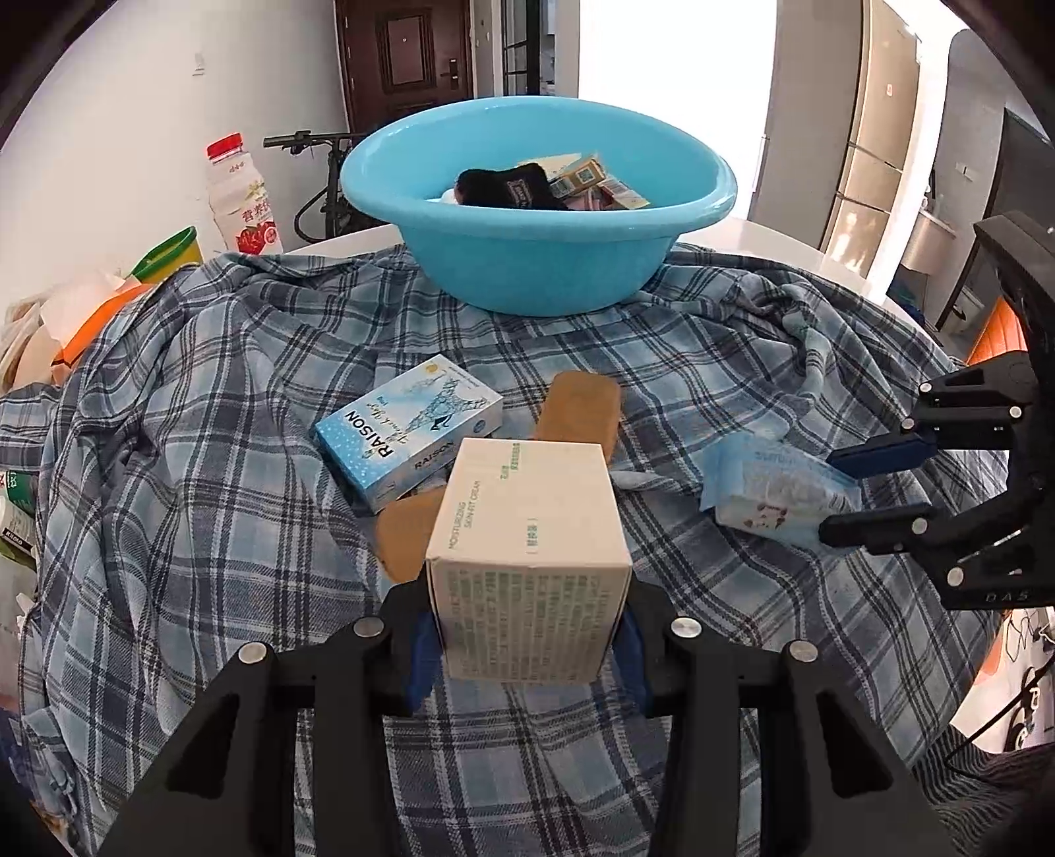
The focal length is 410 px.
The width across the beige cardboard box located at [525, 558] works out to 4.1 cm.
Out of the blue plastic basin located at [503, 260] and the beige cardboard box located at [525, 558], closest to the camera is the beige cardboard box.
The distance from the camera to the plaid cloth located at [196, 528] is 14.7 cm.
